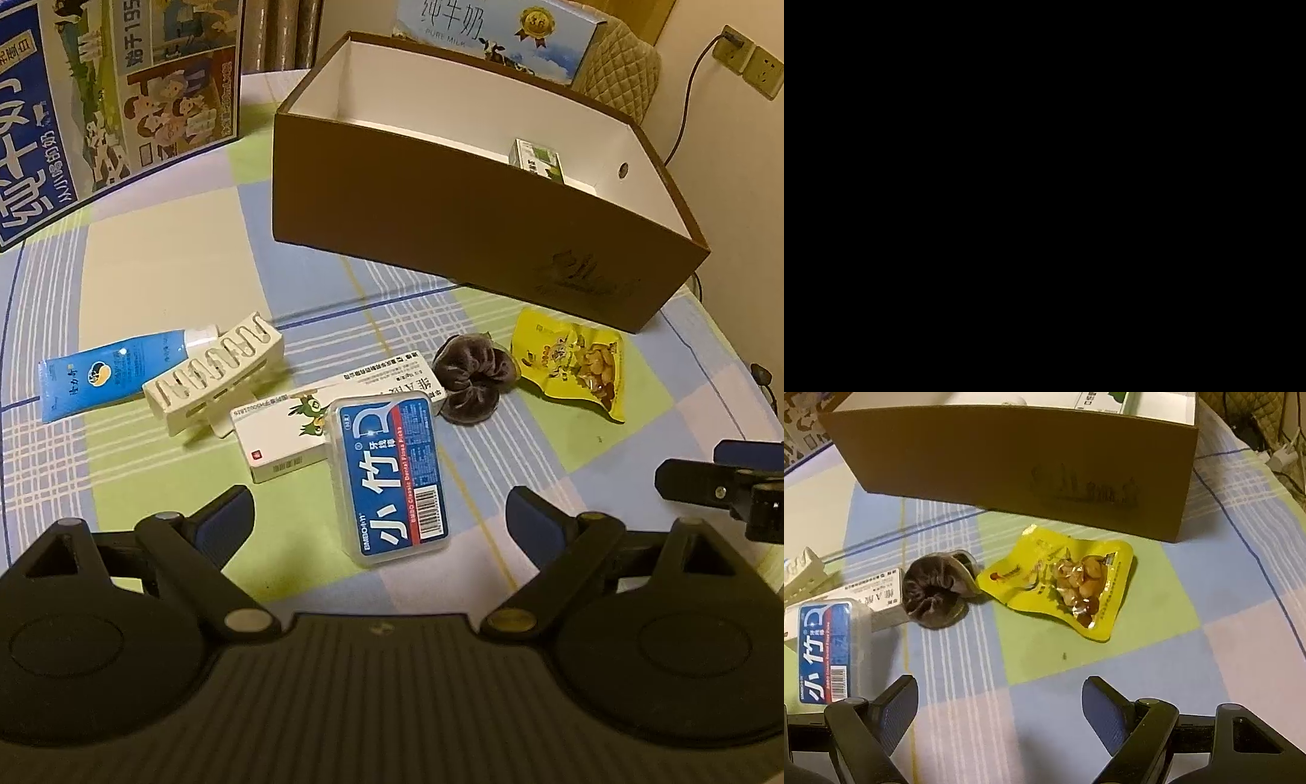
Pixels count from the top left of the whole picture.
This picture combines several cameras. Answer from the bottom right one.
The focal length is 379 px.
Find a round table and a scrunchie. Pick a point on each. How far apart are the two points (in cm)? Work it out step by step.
Round table: pixel (1278, 626), depth ~ 23.2 cm
Scrunchie: pixel (938, 591), depth ~ 29.5 cm
Gap in the image plane ~ 26.3 cm
Depth gap = 29.5 - 23.2 = 6.3 cm
Total distance = sqrt(gap in the image plane**2 + depth gap**2) = sqrt(26.3**2 + 6.3**2) = 27.0 cm
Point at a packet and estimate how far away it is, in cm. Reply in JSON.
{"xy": [1066, 587], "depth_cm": 28.2}
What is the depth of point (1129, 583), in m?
0.29
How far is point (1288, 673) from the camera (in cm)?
21.2
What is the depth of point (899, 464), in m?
0.35
